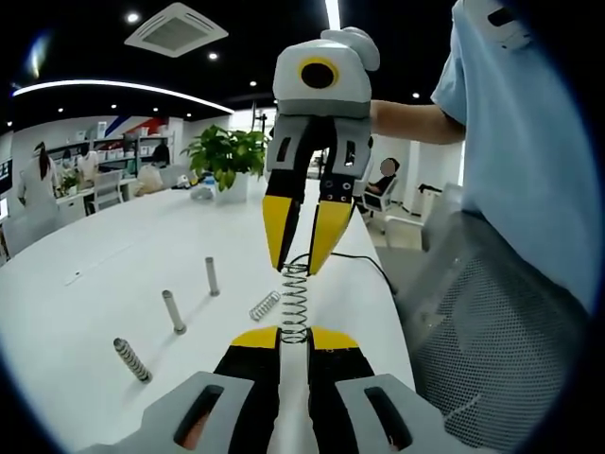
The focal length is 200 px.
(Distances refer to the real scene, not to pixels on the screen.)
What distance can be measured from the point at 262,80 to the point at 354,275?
16.106 ft

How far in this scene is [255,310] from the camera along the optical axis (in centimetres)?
23.2

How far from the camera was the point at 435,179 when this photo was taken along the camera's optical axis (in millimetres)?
3734

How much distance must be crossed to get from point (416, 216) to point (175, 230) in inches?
187.28

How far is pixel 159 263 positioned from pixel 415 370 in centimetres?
45.3

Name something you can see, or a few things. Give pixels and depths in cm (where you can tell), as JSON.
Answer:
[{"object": "square white ceiling air vent", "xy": [175, 28]}, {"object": "leafy green potted plant", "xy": [227, 155], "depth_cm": 68.4}]

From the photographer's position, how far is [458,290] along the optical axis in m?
0.183

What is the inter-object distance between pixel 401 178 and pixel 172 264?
5.346m

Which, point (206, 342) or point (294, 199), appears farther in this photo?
point (206, 342)

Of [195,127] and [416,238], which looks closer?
[416,238]

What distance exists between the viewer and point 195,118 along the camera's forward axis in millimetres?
5344

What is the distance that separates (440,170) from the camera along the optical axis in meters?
3.639

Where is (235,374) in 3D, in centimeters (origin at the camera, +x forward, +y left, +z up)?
(6.1, 2.4, -5.3)

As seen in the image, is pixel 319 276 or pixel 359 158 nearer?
pixel 359 158

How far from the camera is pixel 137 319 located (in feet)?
0.602

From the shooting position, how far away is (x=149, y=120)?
13.071ft

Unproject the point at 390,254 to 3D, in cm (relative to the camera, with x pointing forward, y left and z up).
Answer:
(103.1, -52.7, -11.0)

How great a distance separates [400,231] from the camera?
2923 millimetres
